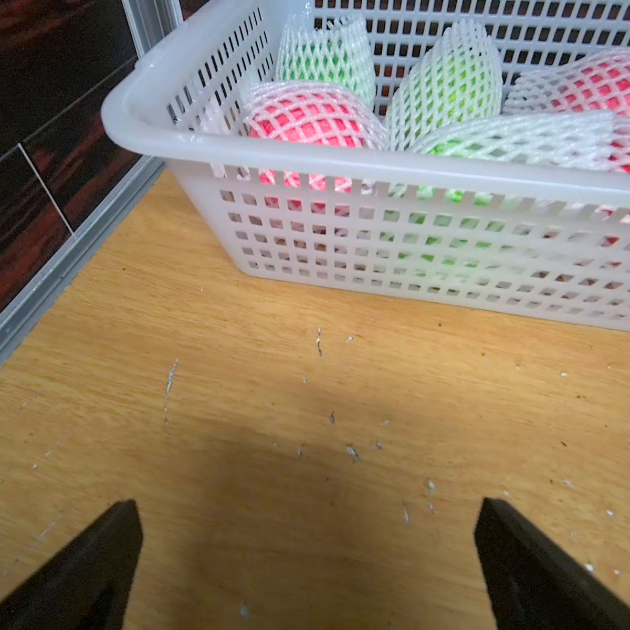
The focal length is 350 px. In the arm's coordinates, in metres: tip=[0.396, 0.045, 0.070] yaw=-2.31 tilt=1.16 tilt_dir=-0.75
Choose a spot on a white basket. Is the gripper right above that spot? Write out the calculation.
White basket: at (385, 169)
Spot straight below the gripper: (301, 558)
Offset right in the image ≈ 0.029 m
Offset up in the image ≈ 0.093 m
Image right, in the arm's axes = (cos(yaw), sin(yaw)) = (cos(-2.31), sin(-2.31)) = (-0.674, -0.739)
Image up, in the arm's axes = (-sin(yaw), cos(yaw)) = (0.739, -0.674)
Move = offset right * image right + offset up * image up = 0.029 * (-0.674, -0.739) + 0.093 * (0.739, -0.674) = (0.049, -0.084) m
New position = tip + move = (0.396, 0.045) + (0.049, -0.084) = (0.445, -0.039) m
Length of the move = sqrt(0.049^2 + (-0.084)^2) = 0.097 m
Lined up (within 0.02 m)? 0.097 >= 0.02, so no
